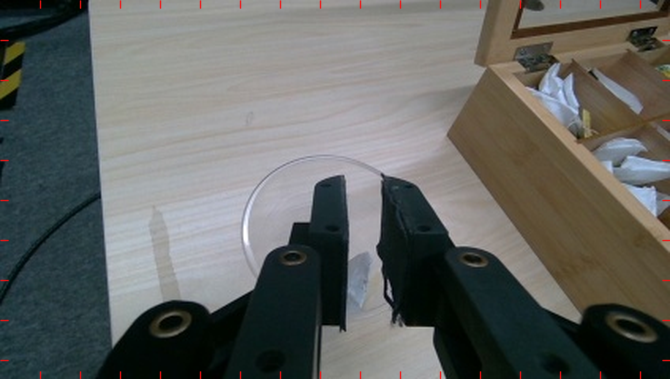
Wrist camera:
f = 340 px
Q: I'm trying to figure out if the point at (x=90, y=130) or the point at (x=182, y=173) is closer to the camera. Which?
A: the point at (x=182, y=173)
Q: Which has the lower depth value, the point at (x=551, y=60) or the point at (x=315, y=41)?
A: the point at (x=551, y=60)
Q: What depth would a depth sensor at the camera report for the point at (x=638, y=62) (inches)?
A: approximately 11.3 inches
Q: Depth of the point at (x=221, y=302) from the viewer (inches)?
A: approximately 7.9 inches
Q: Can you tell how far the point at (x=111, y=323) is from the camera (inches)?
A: approximately 7.4 inches
